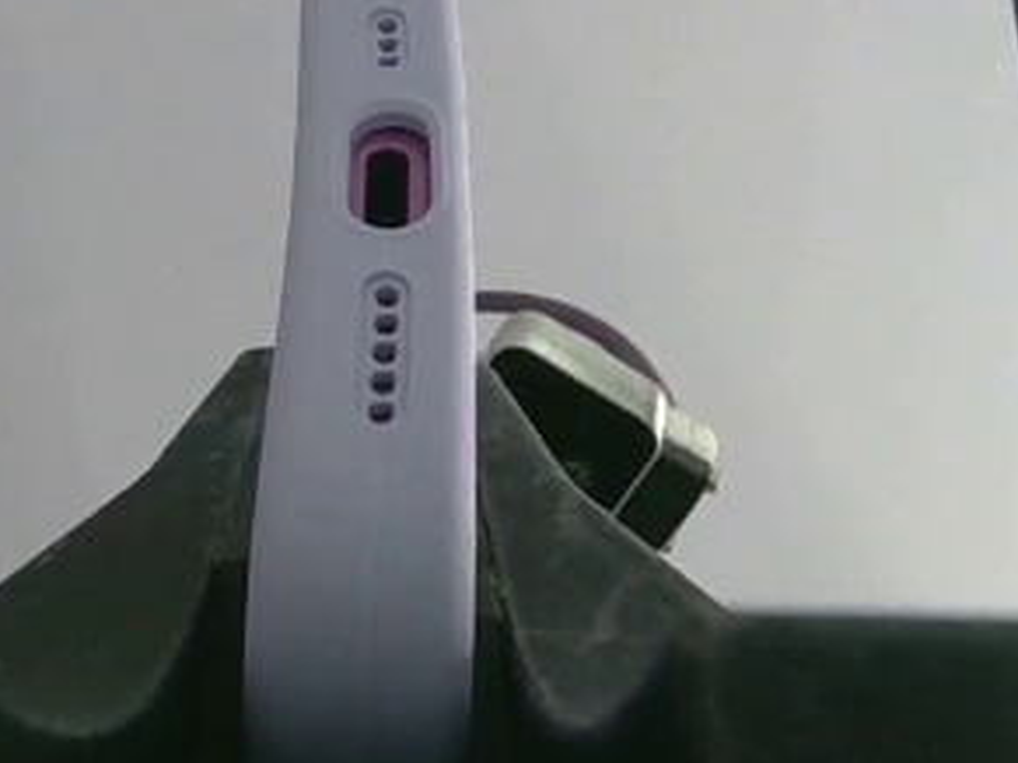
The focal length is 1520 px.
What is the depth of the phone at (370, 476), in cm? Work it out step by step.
Actual size ≈ 1.3 cm
Opposite edges: (256, 471), (472, 481)
Apparent size = √((472 − 256)² + (481 − 471)²) = 216 px
Distance = focal length × actual size / apparent size = 1520 × 1.3 / 216 = 9.1 cm
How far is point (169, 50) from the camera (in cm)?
85.6
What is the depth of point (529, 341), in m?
0.331
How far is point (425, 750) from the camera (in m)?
0.081
